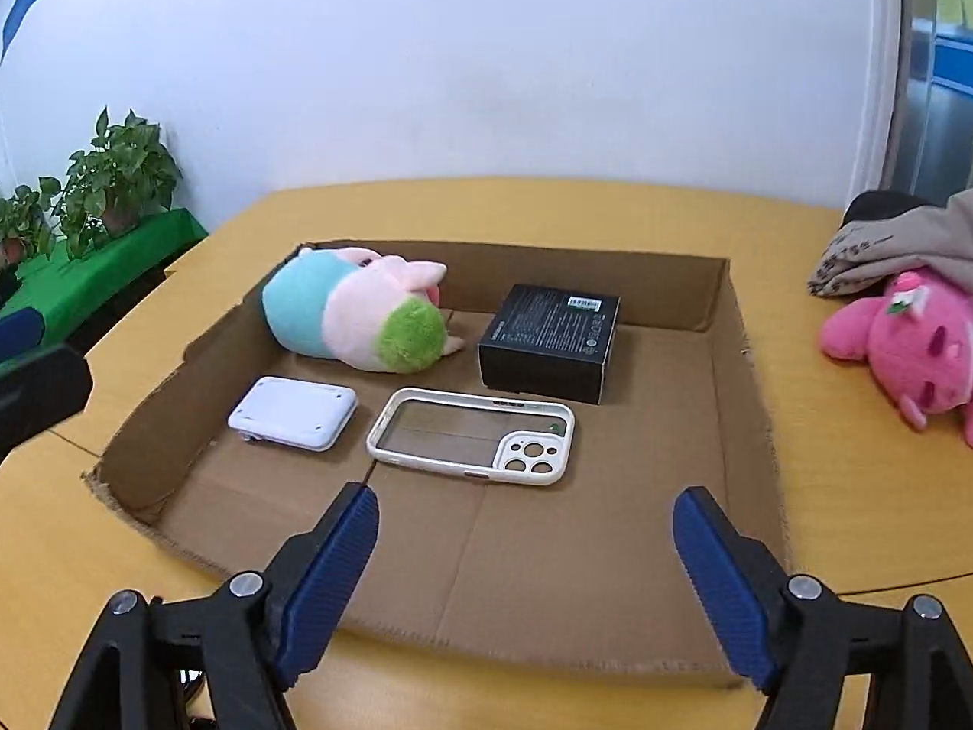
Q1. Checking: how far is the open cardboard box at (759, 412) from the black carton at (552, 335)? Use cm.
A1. 17.2 cm.

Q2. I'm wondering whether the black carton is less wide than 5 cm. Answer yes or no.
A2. No.

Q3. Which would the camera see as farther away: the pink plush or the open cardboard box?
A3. The pink plush.

